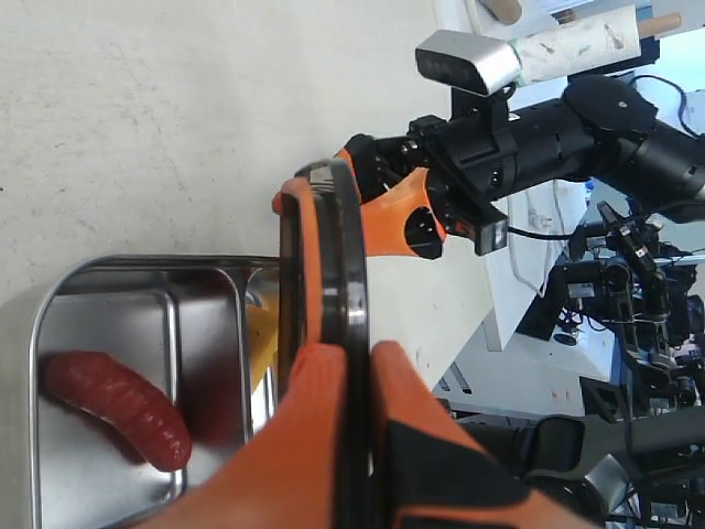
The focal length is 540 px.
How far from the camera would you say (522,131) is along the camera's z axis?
0.391m

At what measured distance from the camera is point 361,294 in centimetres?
11.3

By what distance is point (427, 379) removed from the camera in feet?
2.152

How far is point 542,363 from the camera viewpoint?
1.686m

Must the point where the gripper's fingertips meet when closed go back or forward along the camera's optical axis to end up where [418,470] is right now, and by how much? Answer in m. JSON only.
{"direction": "back", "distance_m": 0.049}

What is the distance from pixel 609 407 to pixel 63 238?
1725 millimetres

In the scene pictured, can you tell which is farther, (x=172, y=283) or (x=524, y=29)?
(x=524, y=29)

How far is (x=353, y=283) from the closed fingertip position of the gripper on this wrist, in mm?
24

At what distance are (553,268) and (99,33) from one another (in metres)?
1.413

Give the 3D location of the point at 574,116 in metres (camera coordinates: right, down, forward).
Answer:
(0.168, -0.092, 0.410)

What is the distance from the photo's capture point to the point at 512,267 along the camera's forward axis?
3.537ft

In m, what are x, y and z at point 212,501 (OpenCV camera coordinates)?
(-0.016, 0.030, 0.063)

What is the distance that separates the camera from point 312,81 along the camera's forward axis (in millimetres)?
512

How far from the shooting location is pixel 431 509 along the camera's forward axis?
62 millimetres

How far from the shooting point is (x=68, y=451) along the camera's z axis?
0.267 meters

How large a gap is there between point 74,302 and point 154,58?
16.5 cm

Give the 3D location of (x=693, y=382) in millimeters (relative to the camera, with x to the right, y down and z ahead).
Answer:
(1262, 529, 2019)

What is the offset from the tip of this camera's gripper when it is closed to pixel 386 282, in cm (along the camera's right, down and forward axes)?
(3.6, 1.5, 47.2)

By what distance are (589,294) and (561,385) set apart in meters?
0.355

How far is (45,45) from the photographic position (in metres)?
0.287

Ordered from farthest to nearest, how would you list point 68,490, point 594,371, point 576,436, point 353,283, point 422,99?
point 594,371
point 422,99
point 576,436
point 68,490
point 353,283

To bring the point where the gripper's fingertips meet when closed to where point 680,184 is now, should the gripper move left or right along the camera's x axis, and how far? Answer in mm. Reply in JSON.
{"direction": "right", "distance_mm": 242}

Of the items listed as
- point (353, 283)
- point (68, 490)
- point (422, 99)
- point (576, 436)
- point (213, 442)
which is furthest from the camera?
point (422, 99)

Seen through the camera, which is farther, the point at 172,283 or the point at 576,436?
the point at 576,436

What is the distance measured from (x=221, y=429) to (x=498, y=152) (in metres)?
0.248

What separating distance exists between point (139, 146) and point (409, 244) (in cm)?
17.7

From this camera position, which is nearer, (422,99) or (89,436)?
(89,436)
